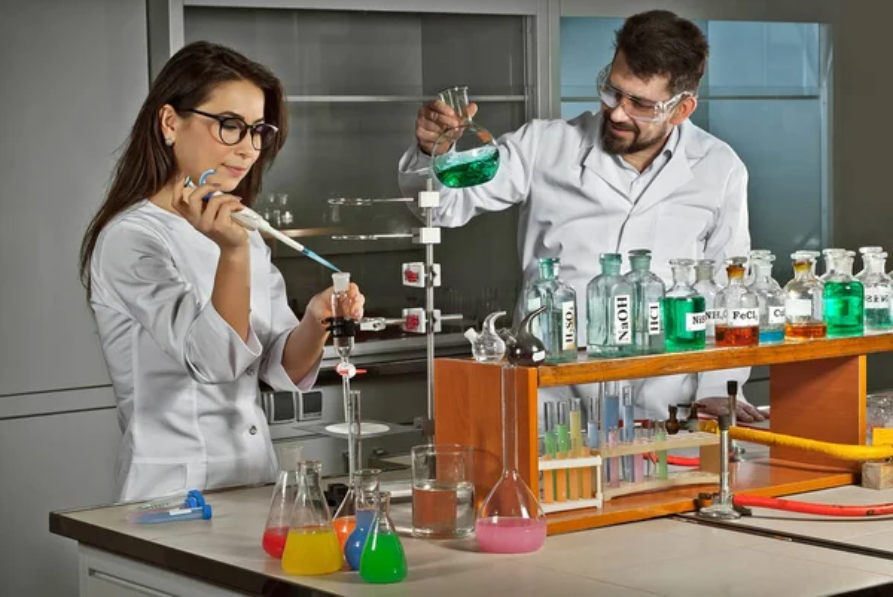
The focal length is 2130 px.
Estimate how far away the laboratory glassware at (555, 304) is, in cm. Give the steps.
Endpoints: (549, 257), (553, 363)
True size ≈ 16.4 cm
Apparent size = √((553 − 549)² + (363 − 257)²) = 106 px
Distance from the camera = focal length × true size / apparent size = 2130 × 16.4 / 106 = 329.5 cm
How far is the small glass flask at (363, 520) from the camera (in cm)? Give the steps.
Endpoints: (369, 469), (353, 570)
True size ≈ 14.0 cm
Apparent size = √((369 − 353)² + (570 − 469)²) = 102 px
Distance from the camera = focal length × true size / apparent size = 2130 × 14.0 / 102 = 292.4 cm
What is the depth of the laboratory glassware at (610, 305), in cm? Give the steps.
Endpoints: (610, 252), (610, 357)
True size ≈ 16.5 cm
Apparent size = 357 − 252 = 105 px
Distance from the camera = focal length × true size / apparent size = 2130 × 16.5 / 105 = 334.7 cm
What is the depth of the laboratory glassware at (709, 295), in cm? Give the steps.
Endpoints: (696, 262), (714, 344)
True size ≈ 14.4 cm
Apparent size = √((714 − 696)² + (344 − 262)²) = 84 px
Distance from the camera = focal length × true size / apparent size = 2130 × 14.4 / 84 = 365.1 cm
